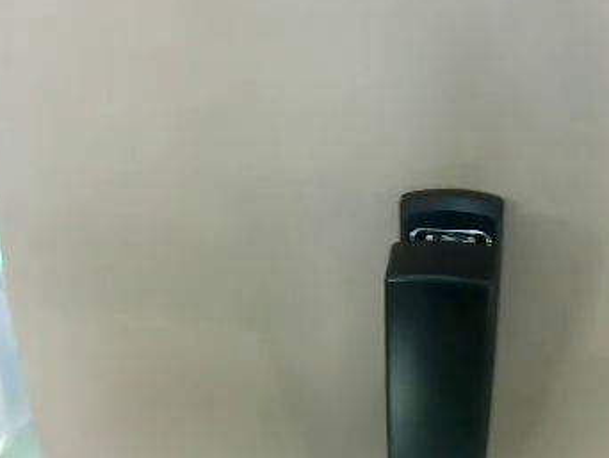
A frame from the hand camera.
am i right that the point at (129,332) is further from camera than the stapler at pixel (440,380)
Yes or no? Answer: yes
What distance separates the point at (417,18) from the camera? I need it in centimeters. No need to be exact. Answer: 19
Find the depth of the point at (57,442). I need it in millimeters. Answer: 273
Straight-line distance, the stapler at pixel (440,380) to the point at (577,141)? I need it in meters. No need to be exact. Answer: 0.09
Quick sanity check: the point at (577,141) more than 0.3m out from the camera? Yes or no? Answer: no
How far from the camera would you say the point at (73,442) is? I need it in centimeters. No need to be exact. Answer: 27
